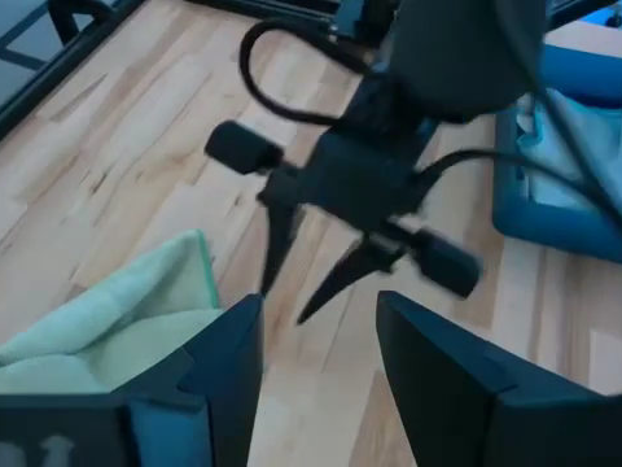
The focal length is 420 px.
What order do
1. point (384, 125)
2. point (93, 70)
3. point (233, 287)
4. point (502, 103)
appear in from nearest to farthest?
point (502, 103), point (384, 125), point (233, 287), point (93, 70)

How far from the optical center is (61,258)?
1.315 feet

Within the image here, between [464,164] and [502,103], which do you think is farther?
[464,164]

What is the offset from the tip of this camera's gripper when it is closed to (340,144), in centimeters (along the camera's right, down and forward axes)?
(1.2, -6.4, 10.0)

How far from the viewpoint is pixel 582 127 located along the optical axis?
19.67 inches

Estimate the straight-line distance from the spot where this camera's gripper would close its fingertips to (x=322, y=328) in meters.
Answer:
0.285

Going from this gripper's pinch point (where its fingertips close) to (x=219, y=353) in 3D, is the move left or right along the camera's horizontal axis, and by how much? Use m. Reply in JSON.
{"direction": "left", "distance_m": 0.017}

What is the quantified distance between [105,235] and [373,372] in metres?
0.297

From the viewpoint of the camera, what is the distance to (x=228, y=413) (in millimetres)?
66

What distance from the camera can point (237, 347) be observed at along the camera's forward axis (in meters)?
0.073

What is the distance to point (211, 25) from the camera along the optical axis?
620 mm

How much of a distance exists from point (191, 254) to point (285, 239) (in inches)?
6.67

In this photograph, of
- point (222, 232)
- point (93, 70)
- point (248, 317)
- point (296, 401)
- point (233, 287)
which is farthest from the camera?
point (93, 70)

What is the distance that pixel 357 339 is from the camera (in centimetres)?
38.4

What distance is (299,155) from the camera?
19.49 inches

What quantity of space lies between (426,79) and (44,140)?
477 mm

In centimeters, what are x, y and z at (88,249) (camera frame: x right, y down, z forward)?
(-22.6, 1.7, 40.9)

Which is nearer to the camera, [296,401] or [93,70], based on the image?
[296,401]

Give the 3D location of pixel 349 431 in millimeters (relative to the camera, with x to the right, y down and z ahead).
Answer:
(31, 161, 343)

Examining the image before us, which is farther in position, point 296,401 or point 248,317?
point 296,401

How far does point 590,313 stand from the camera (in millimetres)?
417

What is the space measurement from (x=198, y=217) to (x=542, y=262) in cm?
35.7

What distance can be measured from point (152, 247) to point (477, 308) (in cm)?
32.5

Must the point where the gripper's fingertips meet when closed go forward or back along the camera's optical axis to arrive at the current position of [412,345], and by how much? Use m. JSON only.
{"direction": "back", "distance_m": 0.025}

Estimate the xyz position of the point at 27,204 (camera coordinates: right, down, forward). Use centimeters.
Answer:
(-30.7, -3.2, 43.1)

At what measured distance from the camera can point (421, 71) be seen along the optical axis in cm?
17.6

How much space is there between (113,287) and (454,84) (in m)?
0.296
